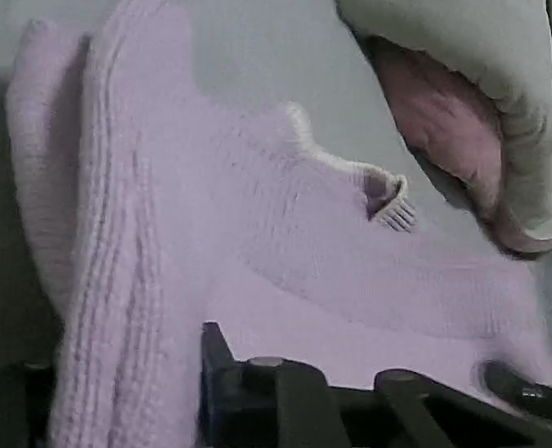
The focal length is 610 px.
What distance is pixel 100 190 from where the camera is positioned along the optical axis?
120mm

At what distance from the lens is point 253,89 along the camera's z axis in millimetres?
326

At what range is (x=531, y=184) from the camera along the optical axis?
2.268 ft

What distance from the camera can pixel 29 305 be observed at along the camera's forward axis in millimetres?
147

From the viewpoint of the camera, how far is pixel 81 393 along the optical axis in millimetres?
94

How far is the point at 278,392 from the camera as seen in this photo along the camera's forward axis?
9.7cm

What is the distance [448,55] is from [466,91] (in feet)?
0.142

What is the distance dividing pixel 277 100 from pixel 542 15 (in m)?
0.406

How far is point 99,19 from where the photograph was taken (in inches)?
8.94

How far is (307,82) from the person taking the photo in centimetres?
40.0

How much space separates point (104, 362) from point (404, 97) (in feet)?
1.742

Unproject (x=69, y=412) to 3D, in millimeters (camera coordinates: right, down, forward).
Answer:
(-32, 31, 91)

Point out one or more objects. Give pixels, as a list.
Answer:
- lilac knit sweater (251, 216)

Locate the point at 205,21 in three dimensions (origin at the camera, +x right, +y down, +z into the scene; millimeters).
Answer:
(-35, -106, 309)
